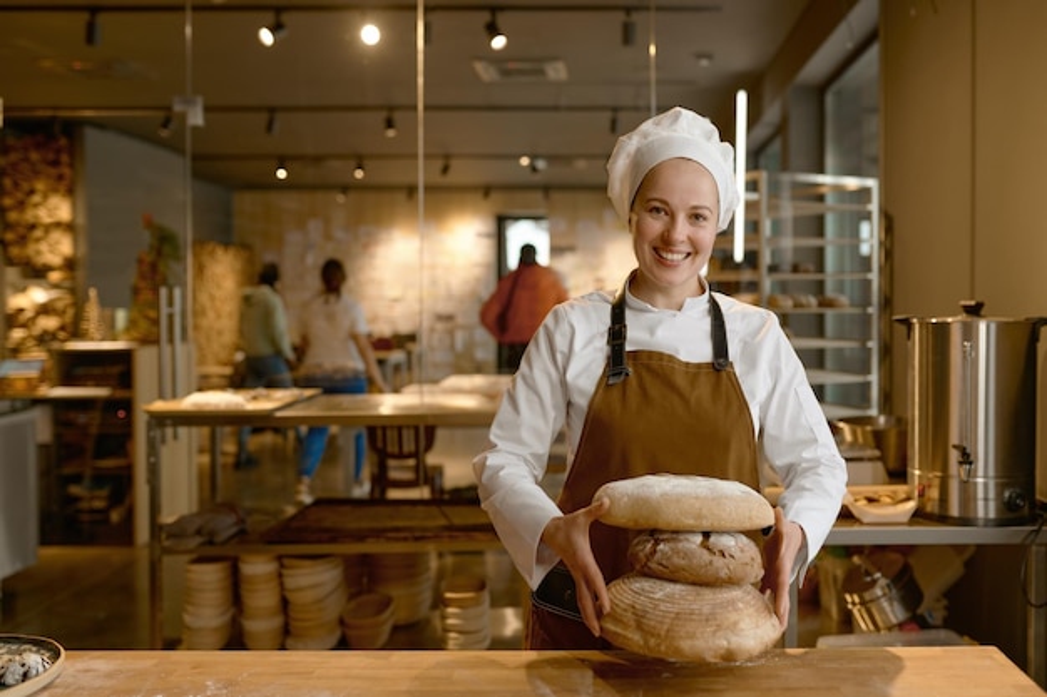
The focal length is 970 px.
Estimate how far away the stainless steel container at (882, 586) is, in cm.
283.8
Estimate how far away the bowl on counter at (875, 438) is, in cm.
293.9
